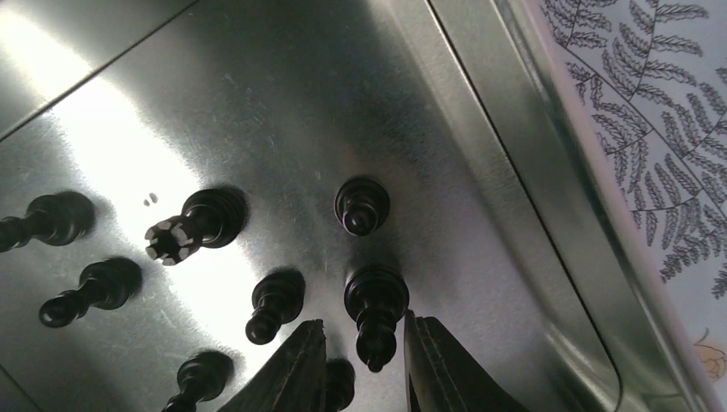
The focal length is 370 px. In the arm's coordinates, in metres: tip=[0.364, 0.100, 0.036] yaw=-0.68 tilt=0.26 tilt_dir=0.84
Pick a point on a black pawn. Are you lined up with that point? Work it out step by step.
Black pawn: pixel (110, 282)
Spot straight below the gripper: (372, 340)
Offset right in the image ≈ -0.078 m
Offset up in the image ≈ 0.011 m
Image right, in the arm's axes = (cos(yaw), sin(yaw)) = (cos(-0.68), sin(-0.68)) = (0.778, -0.629)
Image up, in the arm's axes = (-sin(yaw), cos(yaw)) = (0.629, 0.778)
Move = offset right × image right + offset up × image up = -0.078 × (0.778, -0.629) + 0.011 × (0.629, 0.778) = (-0.054, 0.058) m
Target = tip + move = (0.364, 0.100) + (-0.054, 0.058) = (0.310, 0.158) m
Length of the move = √((-0.054)² + 0.058²) = 0.079 m
Lined up (within 0.02 m)? 0.079 ≥ 0.02, so no
